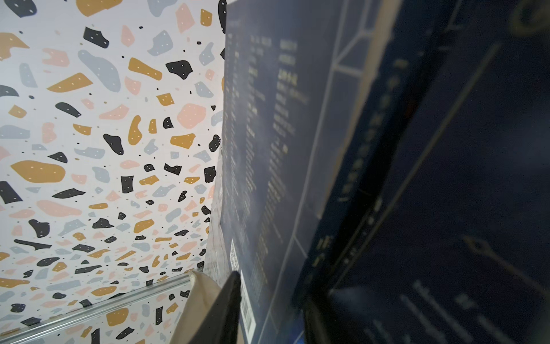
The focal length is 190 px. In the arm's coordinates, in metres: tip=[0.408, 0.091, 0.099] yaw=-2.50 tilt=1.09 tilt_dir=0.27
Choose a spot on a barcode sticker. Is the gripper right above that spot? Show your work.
Barcode sticker: at (247, 313)
Going straight down, the gripper lands at: (272, 280)
Gap right in the picture ≈ -0.038 m
Gap up in the picture ≈ -0.047 m
Picture right, in the arm's axes = (cos(yaw), sin(yaw)) = (cos(-2.50), sin(-2.50)) = (-0.801, -0.598)
Picture up, in the arm's axes = (-sin(yaw), cos(yaw)) = (0.598, -0.801)
Move = gap right · picture right + gap up · picture up = -0.038 · (-0.801, -0.598) + (-0.047) · (0.598, -0.801) = (0.002, 0.060) m
Goal = tip + move = (0.408, 0.091) + (0.002, 0.060) = (0.410, 0.151) m
Length of the move = √(0.002² + 0.060²) = 0.060 m
Lined up (within 0.02 m)? 0.060 ≥ 0.02, so no
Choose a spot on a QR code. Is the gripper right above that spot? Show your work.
QR code: at (233, 261)
Going straight down, the gripper lands at: (272, 280)
Gap right in the picture ≈ -0.068 m
Gap up in the picture ≈ -0.026 m (as if seen from straight overhead; perspective puts the point's pixel above the landing spot)
Picture right, in the arm's axes = (cos(yaw), sin(yaw)) = (cos(-2.50), sin(-2.50)) = (-0.801, -0.598)
Picture up, in the arm's axes = (-sin(yaw), cos(yaw)) = (0.598, -0.801)
Move = gap right · picture right + gap up · picture up = -0.068 · (-0.801, -0.598) + (-0.026) · (0.598, -0.801) = (0.039, 0.061) m
Goal = tip + move = (0.408, 0.091) + (0.039, 0.061) = (0.447, 0.152) m
Length of the move = √(0.039² + 0.061²) = 0.072 m
Lined up (within 0.02 m)? 0.072 ≥ 0.02, so no
